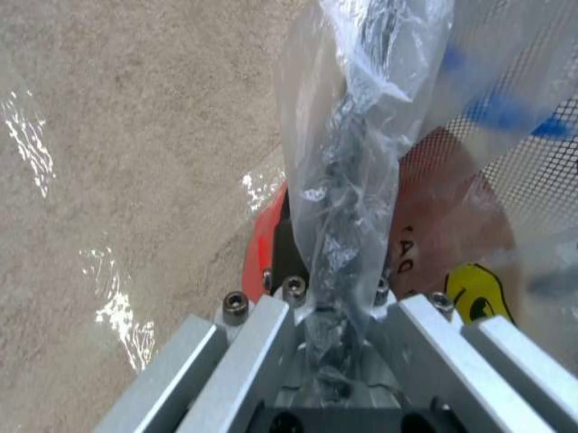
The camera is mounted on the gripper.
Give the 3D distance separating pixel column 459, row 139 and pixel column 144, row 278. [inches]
14.7
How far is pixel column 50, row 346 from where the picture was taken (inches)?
13.8
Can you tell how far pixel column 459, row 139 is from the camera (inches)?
7.4
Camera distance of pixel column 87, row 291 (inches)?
14.6
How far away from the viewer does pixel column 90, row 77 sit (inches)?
16.5
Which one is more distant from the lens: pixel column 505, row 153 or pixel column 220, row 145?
pixel column 220, row 145
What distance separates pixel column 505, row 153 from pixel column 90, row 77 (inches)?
19.6
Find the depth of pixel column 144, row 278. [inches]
15.2
